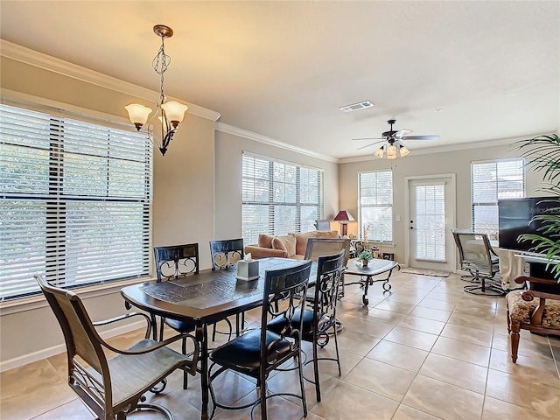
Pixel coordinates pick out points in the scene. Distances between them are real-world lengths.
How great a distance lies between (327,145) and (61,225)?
4880 millimetres

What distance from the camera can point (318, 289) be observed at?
204cm

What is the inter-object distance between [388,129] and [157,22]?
3.92 metres

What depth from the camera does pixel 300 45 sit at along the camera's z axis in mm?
2451

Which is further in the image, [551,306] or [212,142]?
[212,142]

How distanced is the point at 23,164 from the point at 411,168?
269 inches

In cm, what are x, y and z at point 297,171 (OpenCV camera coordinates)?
(40, -87, 657)

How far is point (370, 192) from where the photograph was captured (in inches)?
295

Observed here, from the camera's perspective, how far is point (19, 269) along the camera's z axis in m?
2.58

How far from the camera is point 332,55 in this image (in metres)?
2.61

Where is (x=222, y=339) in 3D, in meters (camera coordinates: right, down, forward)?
(-0.59, 1.34, 3.03)

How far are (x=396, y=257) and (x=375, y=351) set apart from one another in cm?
465

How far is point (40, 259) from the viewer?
2.69 m

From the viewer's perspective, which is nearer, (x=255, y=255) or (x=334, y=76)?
(x=334, y=76)

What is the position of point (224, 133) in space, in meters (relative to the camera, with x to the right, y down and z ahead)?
(-0.92, -1.26, 4.83)

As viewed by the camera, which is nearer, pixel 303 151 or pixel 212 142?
pixel 212 142

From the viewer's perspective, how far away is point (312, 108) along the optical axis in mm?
3953

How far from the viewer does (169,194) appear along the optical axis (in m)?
3.64

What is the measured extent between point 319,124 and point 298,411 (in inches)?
154

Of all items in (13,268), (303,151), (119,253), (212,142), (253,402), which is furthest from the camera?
(303,151)

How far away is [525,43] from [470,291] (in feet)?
12.4

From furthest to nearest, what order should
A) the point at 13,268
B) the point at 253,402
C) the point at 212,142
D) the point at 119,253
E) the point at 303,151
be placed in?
the point at 303,151, the point at 212,142, the point at 119,253, the point at 13,268, the point at 253,402

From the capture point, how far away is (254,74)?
118 inches
